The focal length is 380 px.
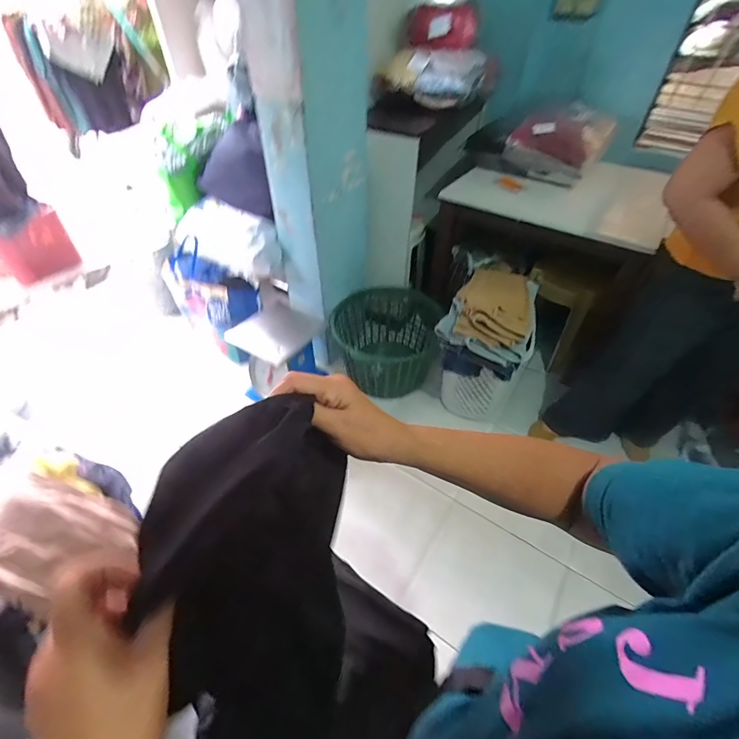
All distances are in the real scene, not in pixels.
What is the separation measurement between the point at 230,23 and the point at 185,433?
1683mm

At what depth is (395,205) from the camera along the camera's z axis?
1539 millimetres

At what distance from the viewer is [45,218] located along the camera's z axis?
2.125 meters

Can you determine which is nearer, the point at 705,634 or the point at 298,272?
the point at 705,634

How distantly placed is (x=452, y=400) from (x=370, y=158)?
0.955 m

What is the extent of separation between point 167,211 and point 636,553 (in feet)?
7.036

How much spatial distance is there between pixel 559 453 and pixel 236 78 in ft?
6.014

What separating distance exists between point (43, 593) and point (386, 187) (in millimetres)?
1502

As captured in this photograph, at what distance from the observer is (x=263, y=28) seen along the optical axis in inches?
37.87

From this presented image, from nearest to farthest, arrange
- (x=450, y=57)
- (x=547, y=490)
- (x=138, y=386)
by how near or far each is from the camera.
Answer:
(x=547, y=490), (x=450, y=57), (x=138, y=386)

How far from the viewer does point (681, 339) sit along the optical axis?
1207mm

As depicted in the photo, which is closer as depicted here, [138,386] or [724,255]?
[724,255]

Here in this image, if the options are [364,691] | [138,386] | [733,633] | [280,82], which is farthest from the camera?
[138,386]

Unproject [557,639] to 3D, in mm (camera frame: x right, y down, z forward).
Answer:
(131, 189, 268)

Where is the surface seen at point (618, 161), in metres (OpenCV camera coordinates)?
(1.084, -0.903, 1.672)

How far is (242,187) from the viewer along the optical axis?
4.810 feet

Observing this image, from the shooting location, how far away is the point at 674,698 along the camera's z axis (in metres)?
0.195

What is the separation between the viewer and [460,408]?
1.574 metres

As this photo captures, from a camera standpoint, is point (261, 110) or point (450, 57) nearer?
point (261, 110)

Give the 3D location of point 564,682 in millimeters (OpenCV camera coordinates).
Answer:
(122, 195, 239)

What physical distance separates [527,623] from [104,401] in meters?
2.012

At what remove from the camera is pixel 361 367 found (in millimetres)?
1624

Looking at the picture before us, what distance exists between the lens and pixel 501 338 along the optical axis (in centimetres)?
118.4
